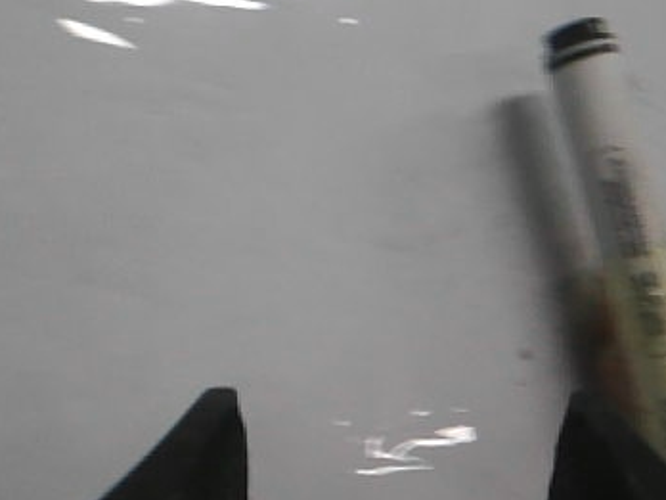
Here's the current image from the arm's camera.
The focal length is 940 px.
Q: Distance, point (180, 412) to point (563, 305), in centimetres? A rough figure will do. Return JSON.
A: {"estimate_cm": 8}
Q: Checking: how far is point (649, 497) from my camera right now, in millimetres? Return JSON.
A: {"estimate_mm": 88}
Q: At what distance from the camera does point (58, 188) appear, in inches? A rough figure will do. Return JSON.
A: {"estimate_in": 7}
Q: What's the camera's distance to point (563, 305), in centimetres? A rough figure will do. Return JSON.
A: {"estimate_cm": 21}
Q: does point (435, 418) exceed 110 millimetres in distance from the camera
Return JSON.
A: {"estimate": true}
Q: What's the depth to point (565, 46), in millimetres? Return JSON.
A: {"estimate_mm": 179}
